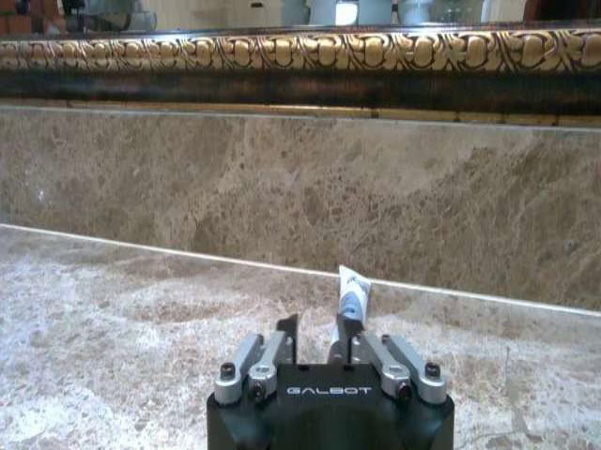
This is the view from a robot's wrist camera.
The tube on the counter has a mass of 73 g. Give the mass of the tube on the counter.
73 g

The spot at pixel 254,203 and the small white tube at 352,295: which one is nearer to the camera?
the small white tube at 352,295

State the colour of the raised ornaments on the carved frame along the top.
Gold

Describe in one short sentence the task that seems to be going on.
A robot gripper seems to be reaching for a small tube on a stone countertop.

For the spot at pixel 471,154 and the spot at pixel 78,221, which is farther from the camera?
the spot at pixel 78,221

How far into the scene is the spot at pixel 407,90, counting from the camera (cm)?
26.5 centimeters

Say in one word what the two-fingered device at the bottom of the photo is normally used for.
Gripping

